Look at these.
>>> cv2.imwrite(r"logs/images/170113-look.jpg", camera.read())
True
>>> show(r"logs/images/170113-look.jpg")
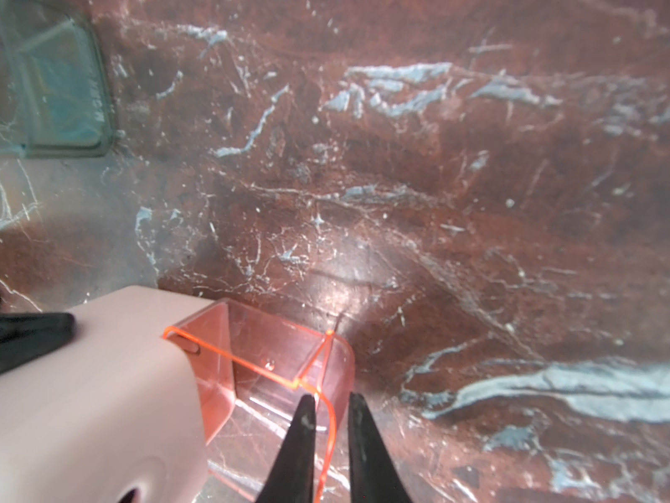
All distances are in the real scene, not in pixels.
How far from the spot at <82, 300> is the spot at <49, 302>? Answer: 3.6 cm
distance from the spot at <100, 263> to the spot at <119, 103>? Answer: 7.9 cm
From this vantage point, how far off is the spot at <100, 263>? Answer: 14.7 cm
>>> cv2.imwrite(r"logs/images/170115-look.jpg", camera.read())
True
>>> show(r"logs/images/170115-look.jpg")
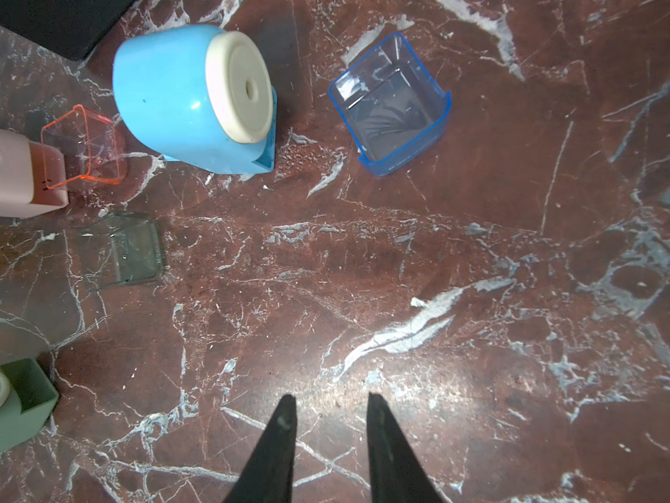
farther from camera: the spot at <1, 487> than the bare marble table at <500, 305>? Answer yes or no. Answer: Yes
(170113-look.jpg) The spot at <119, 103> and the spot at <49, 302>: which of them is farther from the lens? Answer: The spot at <49, 302>
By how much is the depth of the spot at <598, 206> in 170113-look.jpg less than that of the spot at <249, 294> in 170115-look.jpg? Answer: 14.4 cm
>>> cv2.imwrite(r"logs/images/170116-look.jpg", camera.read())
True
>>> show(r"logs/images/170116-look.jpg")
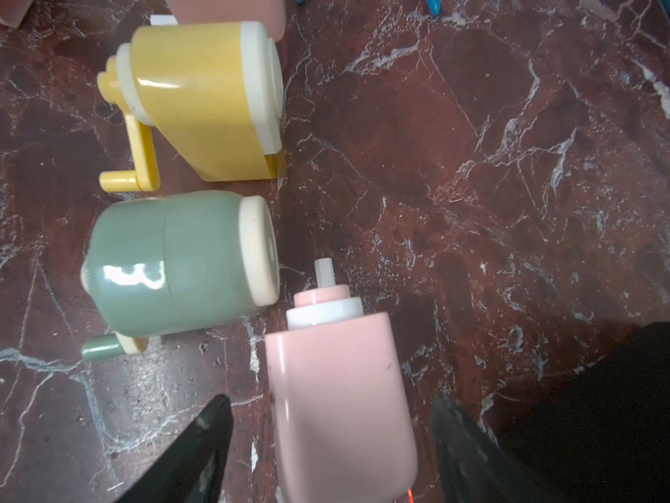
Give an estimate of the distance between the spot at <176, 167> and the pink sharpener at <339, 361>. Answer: 17.6 cm
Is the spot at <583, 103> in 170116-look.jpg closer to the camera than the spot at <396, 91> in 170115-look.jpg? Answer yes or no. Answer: No
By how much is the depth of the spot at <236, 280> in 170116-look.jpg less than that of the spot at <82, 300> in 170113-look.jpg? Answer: 4.8 cm
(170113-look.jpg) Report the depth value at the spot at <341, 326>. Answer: 10.6 cm
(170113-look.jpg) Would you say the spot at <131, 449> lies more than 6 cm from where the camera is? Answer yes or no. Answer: Yes
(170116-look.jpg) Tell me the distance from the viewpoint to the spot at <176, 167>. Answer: 20.1 cm
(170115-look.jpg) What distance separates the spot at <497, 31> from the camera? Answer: 16.8 cm
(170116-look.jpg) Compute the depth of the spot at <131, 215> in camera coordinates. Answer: 10.9 cm
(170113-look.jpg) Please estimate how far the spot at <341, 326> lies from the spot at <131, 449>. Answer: 6.7 cm
